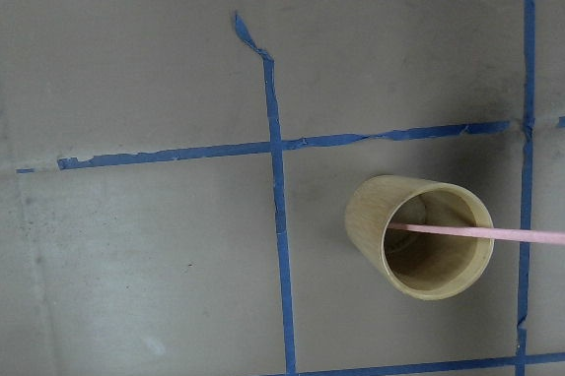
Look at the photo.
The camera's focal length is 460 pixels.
To protect a centred gripper from the cup, on which side should a bumper pad go, right or left?
Right.
Does the right side of the frame lie nearer to the cup than the left side does?
Yes.
